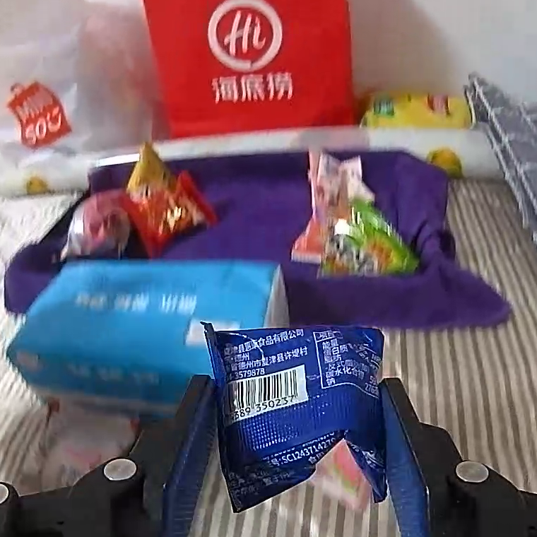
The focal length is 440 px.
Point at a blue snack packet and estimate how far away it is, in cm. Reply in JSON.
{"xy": [299, 405], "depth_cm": 10.4}
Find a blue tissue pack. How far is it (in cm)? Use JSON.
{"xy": [154, 334], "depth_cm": 20.9}
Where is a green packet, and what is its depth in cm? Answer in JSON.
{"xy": [362, 249], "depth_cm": 26.5}
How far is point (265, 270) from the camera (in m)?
0.246
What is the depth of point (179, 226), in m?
0.366
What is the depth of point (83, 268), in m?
0.259
